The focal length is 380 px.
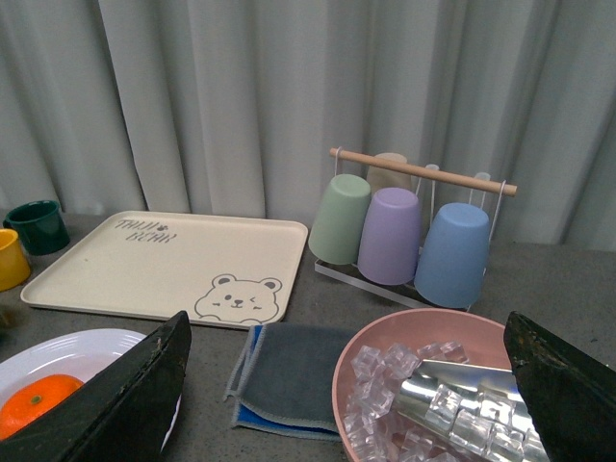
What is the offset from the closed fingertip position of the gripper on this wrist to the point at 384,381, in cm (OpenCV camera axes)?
(5.8, 10.5, 23.3)

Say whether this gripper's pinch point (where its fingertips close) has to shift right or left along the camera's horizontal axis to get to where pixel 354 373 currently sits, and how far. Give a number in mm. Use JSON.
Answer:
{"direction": "right", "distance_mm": 33}

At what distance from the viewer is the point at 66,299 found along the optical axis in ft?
1.785

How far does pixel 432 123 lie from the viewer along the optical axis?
1.984 feet

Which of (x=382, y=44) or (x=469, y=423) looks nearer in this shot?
(x=469, y=423)

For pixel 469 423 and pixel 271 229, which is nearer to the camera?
pixel 469 423

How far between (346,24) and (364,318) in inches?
15.96

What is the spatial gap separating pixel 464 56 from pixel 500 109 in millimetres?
97

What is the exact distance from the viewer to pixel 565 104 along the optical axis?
1.896 feet

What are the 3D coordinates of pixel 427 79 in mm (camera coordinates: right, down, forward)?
(175, -229, 559)

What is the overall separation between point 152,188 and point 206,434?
0.475m

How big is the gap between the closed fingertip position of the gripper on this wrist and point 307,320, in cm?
41.8

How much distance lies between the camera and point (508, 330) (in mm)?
99

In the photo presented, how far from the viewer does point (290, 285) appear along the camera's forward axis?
0.560 meters

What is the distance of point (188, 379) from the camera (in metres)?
0.426

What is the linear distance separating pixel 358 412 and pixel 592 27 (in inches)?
23.41

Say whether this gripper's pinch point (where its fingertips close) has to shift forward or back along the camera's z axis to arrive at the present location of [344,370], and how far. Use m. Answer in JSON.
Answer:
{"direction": "forward", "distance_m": 0.222}

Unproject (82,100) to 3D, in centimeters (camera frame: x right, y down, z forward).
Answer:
(-37.4, -22.4, 62.8)

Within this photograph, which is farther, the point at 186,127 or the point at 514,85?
the point at 186,127

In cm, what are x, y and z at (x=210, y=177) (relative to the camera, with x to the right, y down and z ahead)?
(-17.4, -10.3, 67.7)

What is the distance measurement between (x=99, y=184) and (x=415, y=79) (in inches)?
23.39

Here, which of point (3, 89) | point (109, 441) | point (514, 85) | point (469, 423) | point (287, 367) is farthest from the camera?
point (3, 89)

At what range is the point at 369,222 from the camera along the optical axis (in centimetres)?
47.0

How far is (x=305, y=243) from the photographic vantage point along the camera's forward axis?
0.670 metres

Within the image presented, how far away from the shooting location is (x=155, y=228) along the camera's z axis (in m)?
0.712

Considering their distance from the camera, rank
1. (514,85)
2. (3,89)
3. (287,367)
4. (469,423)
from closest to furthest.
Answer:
1. (469,423)
2. (287,367)
3. (514,85)
4. (3,89)

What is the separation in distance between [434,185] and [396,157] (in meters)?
0.081
